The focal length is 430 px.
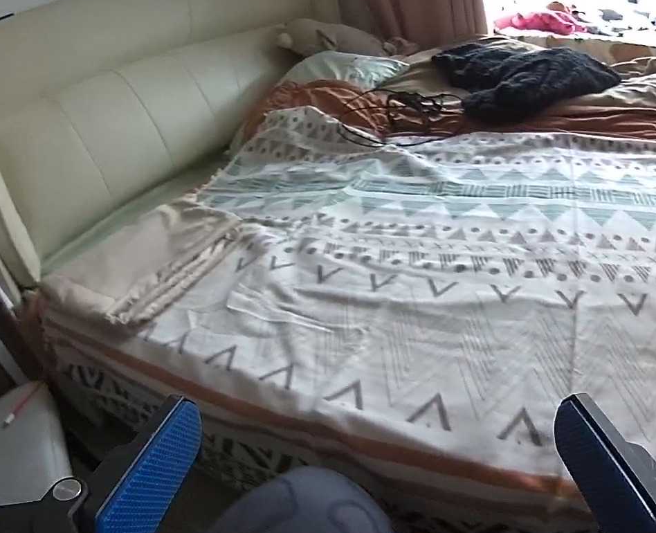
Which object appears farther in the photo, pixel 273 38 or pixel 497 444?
pixel 273 38

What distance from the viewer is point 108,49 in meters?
0.978

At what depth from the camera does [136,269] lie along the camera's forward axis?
2.182 feet

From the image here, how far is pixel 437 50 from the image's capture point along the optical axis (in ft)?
4.933

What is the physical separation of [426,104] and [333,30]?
0.633 meters

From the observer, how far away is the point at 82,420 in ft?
2.616

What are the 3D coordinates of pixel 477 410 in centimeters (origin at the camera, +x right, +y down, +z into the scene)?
(12.7, 12.5, 33.8)

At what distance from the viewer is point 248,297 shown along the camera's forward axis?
558 mm

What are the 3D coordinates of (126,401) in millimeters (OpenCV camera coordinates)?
(-321, 207, 597)

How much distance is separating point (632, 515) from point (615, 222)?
60.3cm

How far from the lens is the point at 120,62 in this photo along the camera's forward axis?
102.2 centimetres

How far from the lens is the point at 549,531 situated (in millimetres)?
267

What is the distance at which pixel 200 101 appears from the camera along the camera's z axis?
4.013ft

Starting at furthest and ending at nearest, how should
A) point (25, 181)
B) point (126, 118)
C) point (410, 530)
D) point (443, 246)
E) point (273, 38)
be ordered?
point (273, 38) → point (126, 118) → point (25, 181) → point (443, 246) → point (410, 530)

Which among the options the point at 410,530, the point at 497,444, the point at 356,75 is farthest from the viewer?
the point at 356,75

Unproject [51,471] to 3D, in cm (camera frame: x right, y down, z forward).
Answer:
(-34.1, 23.8, 39.1)

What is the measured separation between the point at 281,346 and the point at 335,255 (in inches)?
7.21

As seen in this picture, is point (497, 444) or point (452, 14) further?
point (452, 14)

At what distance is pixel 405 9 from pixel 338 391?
1.830m

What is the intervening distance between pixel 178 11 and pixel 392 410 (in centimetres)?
135.1

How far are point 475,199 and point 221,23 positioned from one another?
45.72 inches

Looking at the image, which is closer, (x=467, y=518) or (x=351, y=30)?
(x=467, y=518)

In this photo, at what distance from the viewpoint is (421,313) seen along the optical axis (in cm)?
45.9
